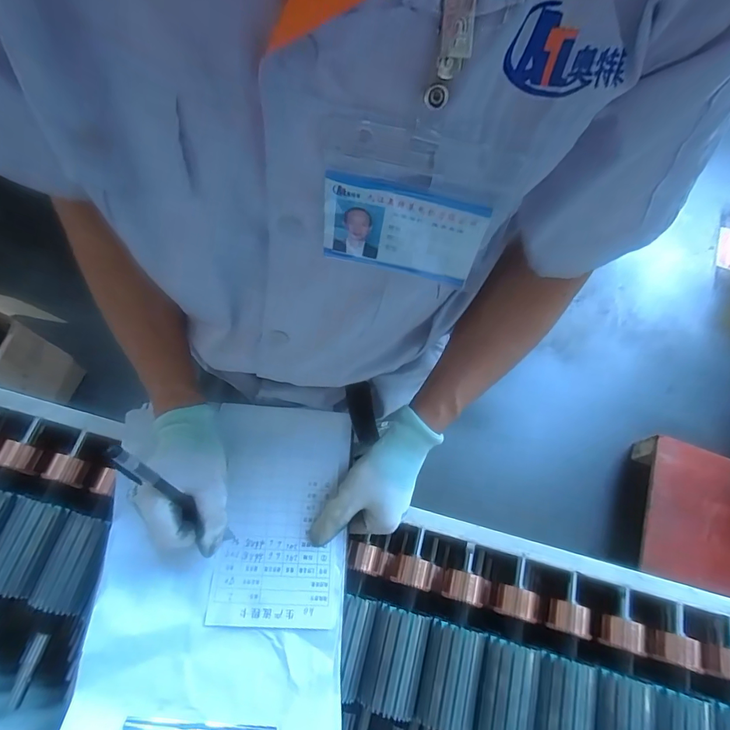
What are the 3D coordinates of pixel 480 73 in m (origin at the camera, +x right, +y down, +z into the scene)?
(0.048, -0.121, 0.189)

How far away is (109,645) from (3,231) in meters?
1.598

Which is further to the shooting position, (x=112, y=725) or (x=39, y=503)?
(x=39, y=503)

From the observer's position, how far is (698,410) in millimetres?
1358

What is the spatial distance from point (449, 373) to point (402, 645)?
0.823 feet

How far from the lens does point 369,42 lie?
178 millimetres

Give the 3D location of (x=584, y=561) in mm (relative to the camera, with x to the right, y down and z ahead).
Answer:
(226, 205, 439)

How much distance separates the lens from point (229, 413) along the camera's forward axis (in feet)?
1.405

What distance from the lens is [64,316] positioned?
1.192m

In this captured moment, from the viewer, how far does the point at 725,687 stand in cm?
39.8

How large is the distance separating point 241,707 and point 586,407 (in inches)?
56.24

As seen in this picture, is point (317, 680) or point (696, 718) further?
point (696, 718)

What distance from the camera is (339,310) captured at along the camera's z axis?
298 mm

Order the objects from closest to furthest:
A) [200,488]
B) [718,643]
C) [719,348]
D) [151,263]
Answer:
1. [151,263]
2. [200,488]
3. [718,643]
4. [719,348]

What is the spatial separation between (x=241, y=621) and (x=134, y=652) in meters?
0.088

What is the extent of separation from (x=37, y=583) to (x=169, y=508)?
18.4 centimetres

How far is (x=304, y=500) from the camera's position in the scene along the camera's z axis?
0.408m

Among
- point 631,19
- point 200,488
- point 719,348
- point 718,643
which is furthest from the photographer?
point 719,348

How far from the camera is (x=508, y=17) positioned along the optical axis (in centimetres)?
17.4

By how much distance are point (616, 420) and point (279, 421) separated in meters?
1.319

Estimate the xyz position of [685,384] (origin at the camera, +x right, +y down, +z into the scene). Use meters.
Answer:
(1.014, 0.070, 1.399)

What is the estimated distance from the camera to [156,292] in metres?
0.371

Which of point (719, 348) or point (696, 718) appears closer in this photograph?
point (696, 718)
